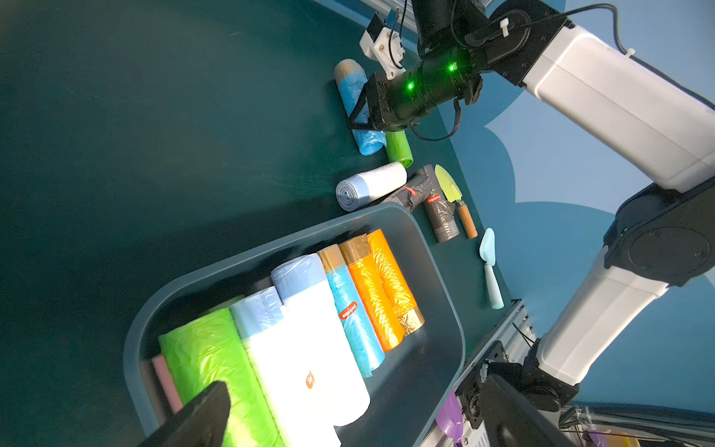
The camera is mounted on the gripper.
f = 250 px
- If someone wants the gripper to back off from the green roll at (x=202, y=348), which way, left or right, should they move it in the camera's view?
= right
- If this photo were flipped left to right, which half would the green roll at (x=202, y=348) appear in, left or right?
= right
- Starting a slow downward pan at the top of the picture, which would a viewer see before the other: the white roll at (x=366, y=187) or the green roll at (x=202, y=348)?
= the white roll
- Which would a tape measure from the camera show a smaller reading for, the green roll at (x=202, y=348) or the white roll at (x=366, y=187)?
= the green roll
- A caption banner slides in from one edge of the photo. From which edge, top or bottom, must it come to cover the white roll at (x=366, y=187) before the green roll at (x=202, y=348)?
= top
